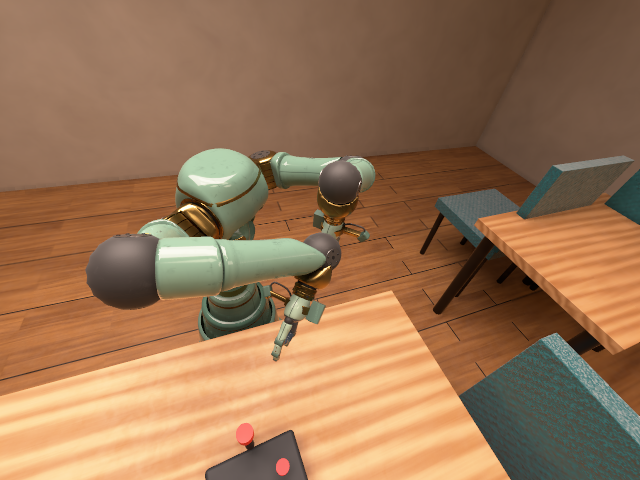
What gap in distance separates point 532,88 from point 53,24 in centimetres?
407.1

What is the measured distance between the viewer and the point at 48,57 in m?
1.763

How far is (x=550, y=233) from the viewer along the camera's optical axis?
4.116ft

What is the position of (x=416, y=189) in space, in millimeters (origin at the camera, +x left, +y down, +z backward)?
(-972, -509, -2779)

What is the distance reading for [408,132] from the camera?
3143 millimetres

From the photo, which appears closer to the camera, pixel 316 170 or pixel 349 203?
pixel 349 203

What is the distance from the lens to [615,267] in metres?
1.134

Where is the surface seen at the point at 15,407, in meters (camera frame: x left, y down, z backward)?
(0.663, 0.365, -0.601)

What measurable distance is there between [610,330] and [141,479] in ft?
4.502

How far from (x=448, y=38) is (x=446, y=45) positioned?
54mm

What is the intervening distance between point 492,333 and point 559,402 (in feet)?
4.287

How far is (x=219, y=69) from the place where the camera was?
2.118 meters

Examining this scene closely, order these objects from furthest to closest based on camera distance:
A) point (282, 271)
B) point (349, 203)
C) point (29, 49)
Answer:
point (29, 49), point (349, 203), point (282, 271)

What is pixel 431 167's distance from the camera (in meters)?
3.135

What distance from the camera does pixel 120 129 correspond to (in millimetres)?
2168

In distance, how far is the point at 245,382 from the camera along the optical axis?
680mm

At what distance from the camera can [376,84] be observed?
103.32 inches

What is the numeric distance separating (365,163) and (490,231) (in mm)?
965

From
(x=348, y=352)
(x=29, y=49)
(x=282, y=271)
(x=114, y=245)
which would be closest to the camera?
(x=114, y=245)

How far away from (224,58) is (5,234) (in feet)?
6.447

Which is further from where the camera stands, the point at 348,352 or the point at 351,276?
the point at 351,276

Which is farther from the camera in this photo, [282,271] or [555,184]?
[555,184]

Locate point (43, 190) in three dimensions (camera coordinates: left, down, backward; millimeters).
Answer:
(2247, -402, -2243)
